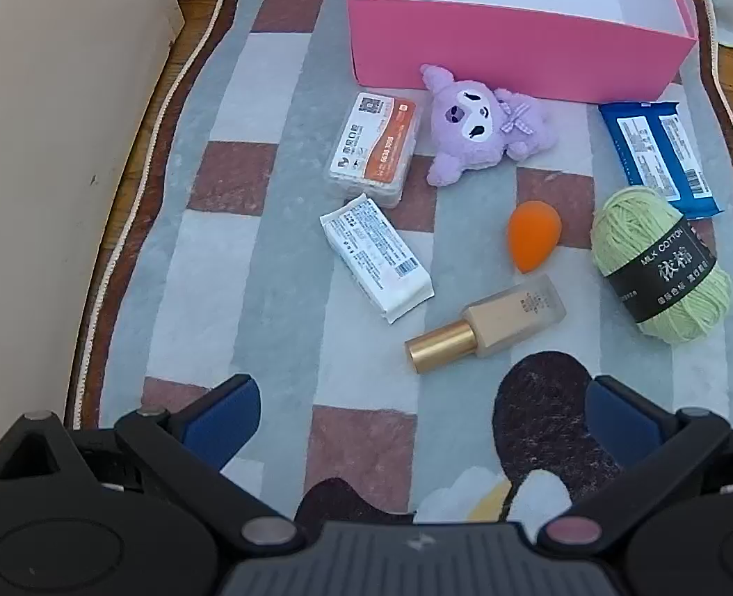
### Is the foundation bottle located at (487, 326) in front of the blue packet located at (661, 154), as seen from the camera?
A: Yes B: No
A: Yes

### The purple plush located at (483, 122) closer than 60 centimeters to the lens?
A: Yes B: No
A: Yes

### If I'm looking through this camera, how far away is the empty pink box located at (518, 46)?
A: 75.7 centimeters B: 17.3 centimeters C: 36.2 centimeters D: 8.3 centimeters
C: 36.2 centimeters

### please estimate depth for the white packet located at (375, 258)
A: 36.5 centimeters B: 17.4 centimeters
A: 36.5 centimeters

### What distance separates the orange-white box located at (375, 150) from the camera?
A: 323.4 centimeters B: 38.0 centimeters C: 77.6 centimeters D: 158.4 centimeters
B: 38.0 centimeters

